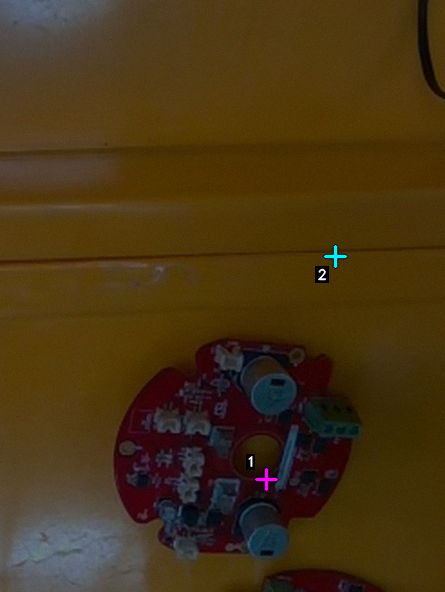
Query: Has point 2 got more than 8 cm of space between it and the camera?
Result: yep
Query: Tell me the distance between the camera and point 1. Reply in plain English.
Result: The depth at point 1 is 27.5 cm.
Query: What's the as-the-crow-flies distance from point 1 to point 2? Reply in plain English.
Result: From point 1 to point 2 it is 12.0 cm.
